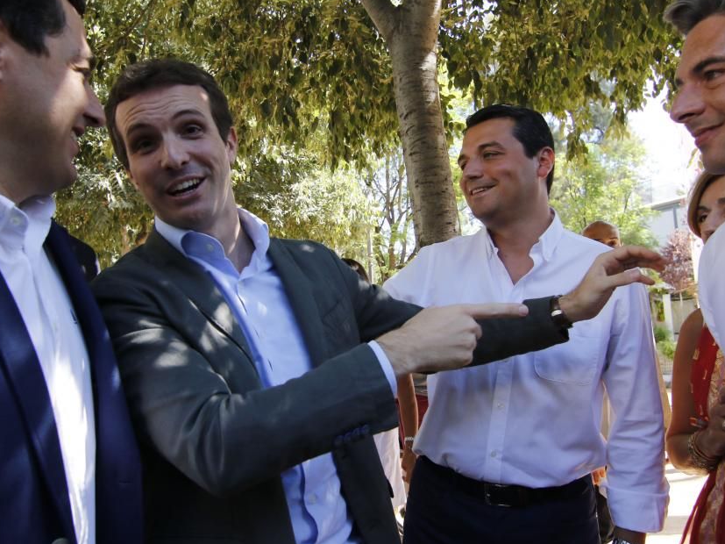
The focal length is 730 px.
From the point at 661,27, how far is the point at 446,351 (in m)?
4.98

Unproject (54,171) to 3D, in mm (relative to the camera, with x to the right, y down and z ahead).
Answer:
(-682, -222, 1599)

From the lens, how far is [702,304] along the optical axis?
2.37 metres

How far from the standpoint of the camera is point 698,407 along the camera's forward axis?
9.07ft

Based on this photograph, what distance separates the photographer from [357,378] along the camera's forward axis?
167 centimetres

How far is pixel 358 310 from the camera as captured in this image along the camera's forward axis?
244 cm

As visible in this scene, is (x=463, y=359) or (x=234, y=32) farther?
(x=234, y=32)

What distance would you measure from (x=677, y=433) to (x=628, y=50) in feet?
14.7

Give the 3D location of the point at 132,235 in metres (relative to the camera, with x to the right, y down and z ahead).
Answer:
(-4.44, -0.70, 14.01)

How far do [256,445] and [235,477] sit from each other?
81mm

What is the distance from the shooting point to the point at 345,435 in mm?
1656

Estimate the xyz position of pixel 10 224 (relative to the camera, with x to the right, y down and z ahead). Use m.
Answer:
(-0.72, -0.10, 1.47)

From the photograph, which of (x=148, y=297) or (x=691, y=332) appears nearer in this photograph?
(x=148, y=297)

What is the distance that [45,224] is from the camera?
64.1 inches

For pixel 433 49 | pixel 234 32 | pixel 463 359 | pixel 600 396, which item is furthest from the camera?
pixel 234 32

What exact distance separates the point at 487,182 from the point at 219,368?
5.45 ft

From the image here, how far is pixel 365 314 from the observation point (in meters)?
2.46

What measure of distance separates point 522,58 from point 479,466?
185 inches

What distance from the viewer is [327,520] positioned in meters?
1.95

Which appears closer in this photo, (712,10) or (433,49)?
(712,10)

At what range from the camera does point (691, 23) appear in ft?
7.05

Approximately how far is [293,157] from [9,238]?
15.3 m

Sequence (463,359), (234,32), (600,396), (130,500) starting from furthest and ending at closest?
1. (234,32)
2. (600,396)
3. (463,359)
4. (130,500)
